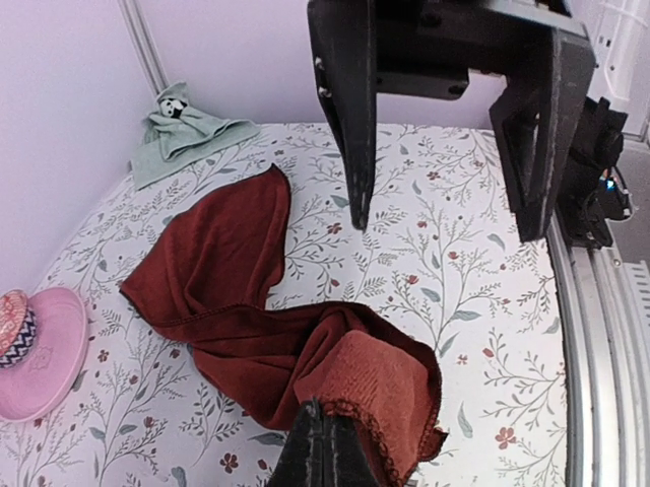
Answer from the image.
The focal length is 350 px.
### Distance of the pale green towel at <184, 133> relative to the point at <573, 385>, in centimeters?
roughly 72.0cm

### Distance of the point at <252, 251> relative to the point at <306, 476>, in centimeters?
roughly 35.4cm

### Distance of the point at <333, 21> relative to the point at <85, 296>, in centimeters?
roughly 46.9cm

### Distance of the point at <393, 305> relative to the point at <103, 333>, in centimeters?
roughly 33.7cm

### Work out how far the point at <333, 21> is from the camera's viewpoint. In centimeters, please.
roughly 9.2cm

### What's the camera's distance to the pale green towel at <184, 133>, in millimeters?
roughly 629mm

